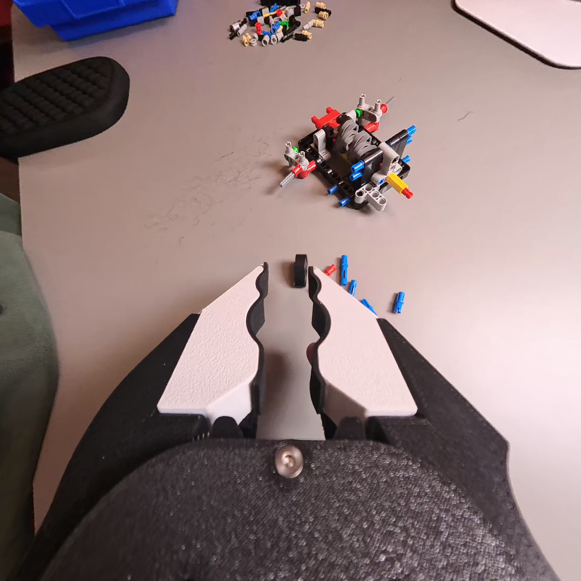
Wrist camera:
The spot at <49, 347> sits 21cm from the camera.
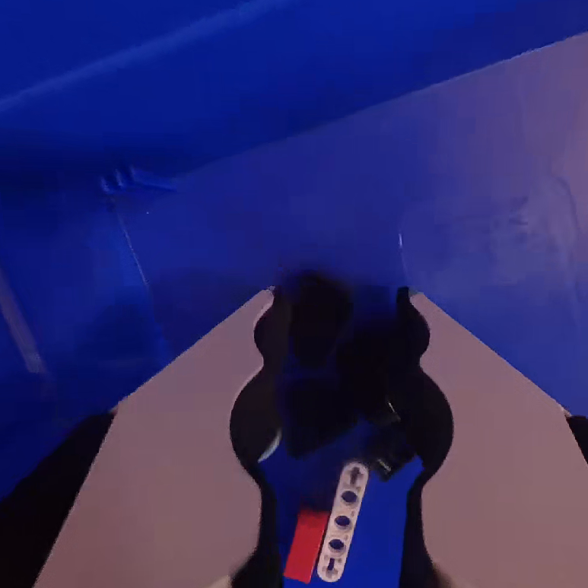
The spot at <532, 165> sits 15cm from the camera.
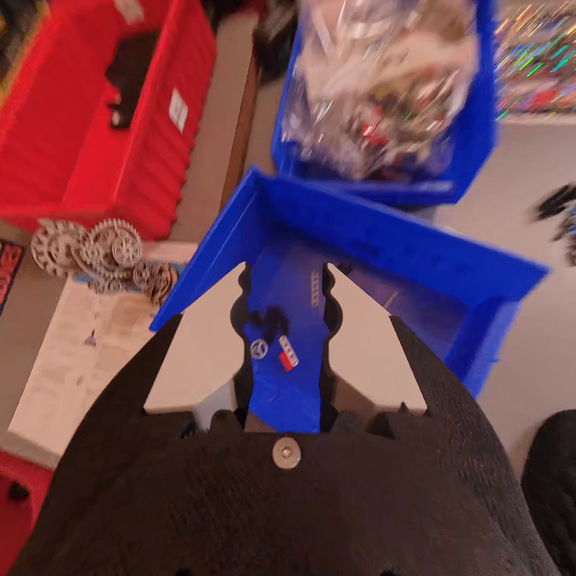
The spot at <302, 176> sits 35cm from the camera.
